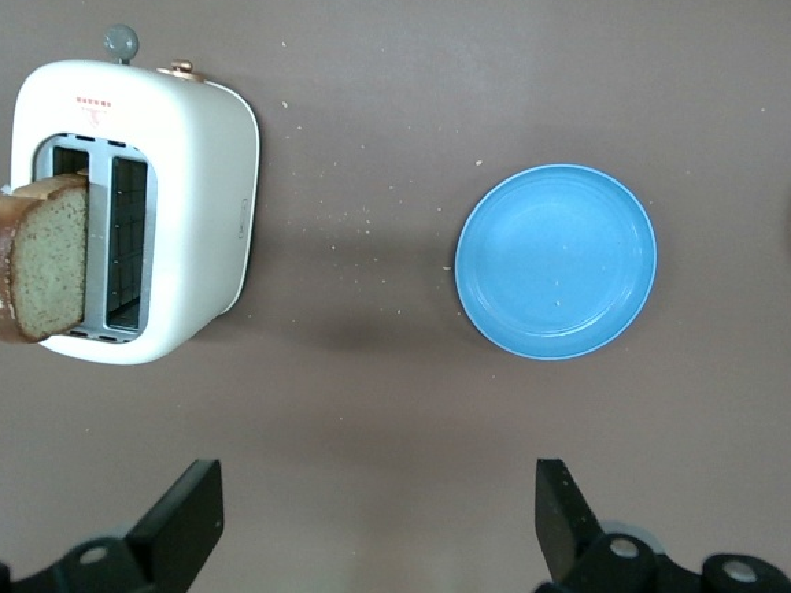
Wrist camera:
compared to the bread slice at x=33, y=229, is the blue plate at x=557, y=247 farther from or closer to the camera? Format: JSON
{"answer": "farther"}
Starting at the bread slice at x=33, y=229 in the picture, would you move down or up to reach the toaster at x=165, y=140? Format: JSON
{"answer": "up"}
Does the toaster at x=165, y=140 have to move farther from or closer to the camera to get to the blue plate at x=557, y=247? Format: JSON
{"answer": "farther"}
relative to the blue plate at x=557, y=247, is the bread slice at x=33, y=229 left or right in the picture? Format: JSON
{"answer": "left"}
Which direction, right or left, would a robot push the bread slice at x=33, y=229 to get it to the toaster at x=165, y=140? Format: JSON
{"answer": "right"}
